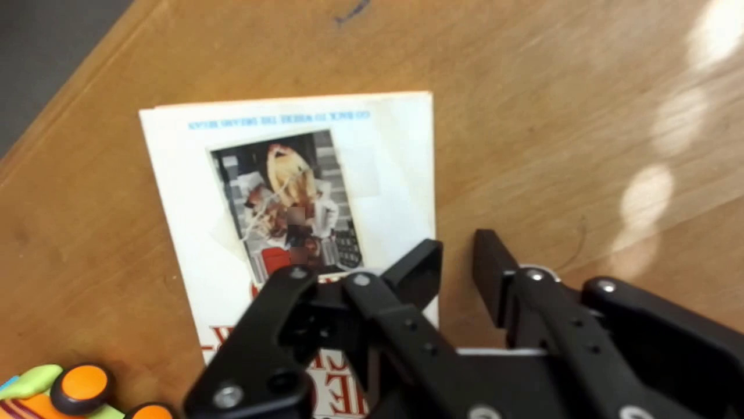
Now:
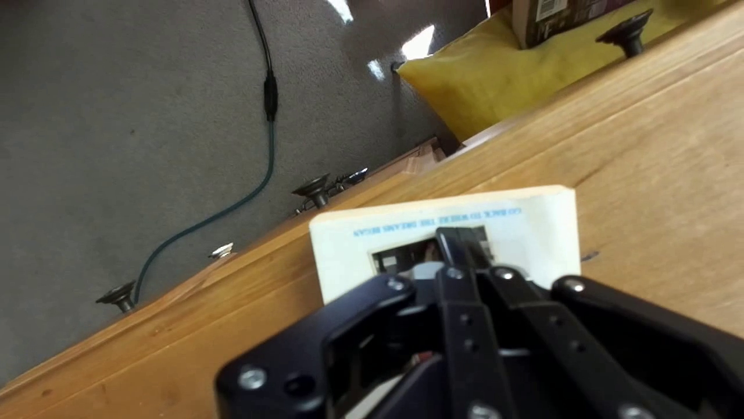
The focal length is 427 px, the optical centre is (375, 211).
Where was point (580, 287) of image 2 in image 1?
on the gripper
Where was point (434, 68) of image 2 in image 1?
out of view
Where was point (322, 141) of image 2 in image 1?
hidden
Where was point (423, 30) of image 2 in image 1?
out of view
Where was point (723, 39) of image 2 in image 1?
out of view
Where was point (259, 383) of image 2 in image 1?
on the gripper
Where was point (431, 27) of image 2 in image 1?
out of view
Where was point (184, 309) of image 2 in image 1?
[12, 148]
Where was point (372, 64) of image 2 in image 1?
out of view
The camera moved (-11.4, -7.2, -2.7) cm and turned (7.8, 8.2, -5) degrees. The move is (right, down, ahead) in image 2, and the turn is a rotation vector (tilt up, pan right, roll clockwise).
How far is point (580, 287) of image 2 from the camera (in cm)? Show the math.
Match in image 1: it moves with the camera, so can't triangulate
Estimated depth ≈ 11.8 cm
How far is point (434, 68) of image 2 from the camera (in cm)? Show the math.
Match in image 1: out of view, so can't triangulate
Estimated depth ≈ 43.2 cm
